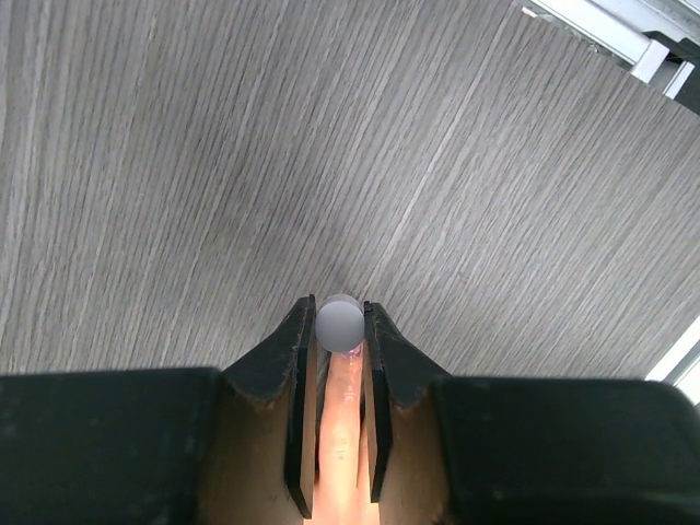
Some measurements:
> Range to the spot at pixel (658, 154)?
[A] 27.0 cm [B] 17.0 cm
[B] 17.0 cm
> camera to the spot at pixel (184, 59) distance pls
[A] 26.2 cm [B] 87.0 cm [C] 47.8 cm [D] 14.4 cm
[D] 14.4 cm
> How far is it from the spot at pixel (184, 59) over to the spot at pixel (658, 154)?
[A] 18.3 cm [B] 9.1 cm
[A] 18.3 cm
